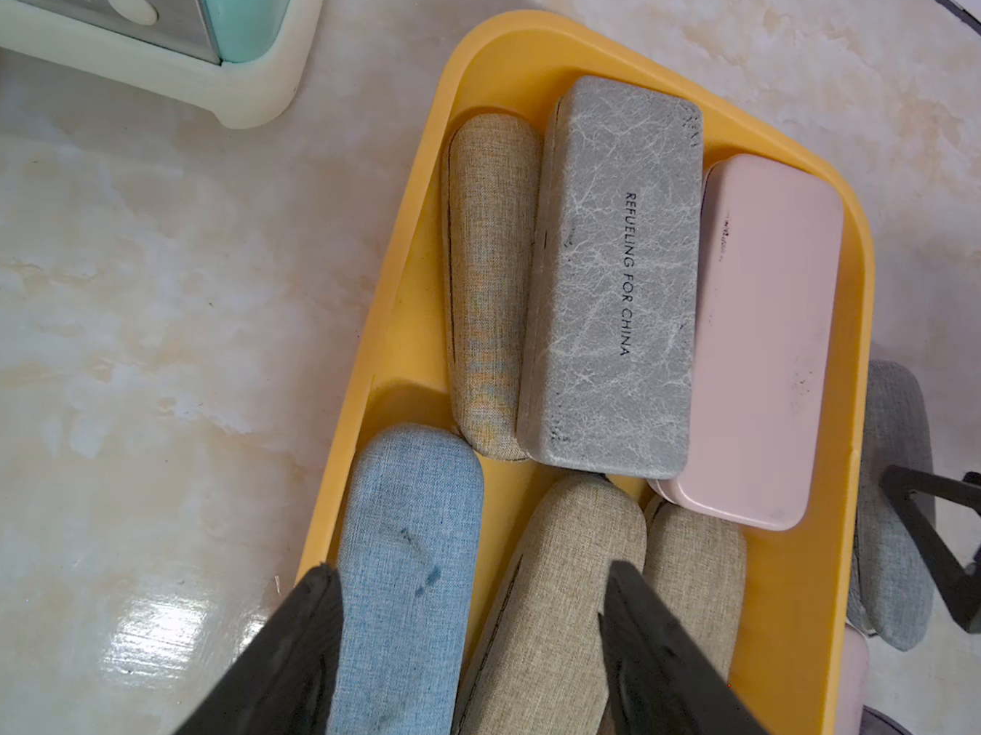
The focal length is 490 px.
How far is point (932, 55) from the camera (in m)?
0.401
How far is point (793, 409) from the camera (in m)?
0.226
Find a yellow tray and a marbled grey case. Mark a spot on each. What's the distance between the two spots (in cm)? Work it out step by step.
Yellow tray: pixel (514, 63), depth: about 21.6 cm
Marbled grey case: pixel (611, 309), depth: about 20.2 cm
Gap across the image: about 10.9 cm
Depth gap = 21.6 - 20.2 = 1.4 cm
Total distance = sqrt(gap across the image^2 + depth gap^2) = sqrt(10.9^2 + 1.4^2) = 11.0 cm
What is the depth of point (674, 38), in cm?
31.6
